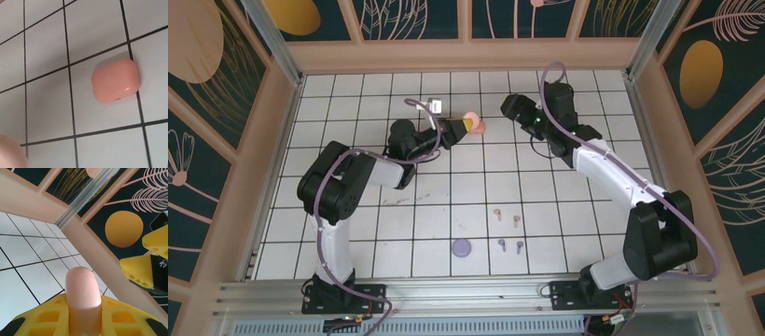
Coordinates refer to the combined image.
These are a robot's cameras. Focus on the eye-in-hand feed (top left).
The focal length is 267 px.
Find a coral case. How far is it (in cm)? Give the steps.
Pixel: (114, 79)
Endpoints: (92, 85), (140, 75)
Size in pixels = √((140 - 92)² + (85 - 75)²) = 49 px
Actual size ≈ 6.0 cm
Distance from the camera = focal length · actual size / size in pixels = 267 · 6.0 / 49 = 32.7 cm
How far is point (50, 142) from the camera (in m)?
0.378
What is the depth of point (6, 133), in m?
0.455
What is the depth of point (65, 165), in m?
0.351
